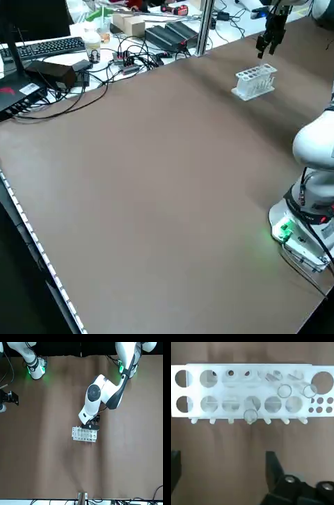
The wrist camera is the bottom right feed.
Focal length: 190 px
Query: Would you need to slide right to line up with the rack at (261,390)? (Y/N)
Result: Y
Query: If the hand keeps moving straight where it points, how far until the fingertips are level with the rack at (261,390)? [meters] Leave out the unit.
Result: 0.099
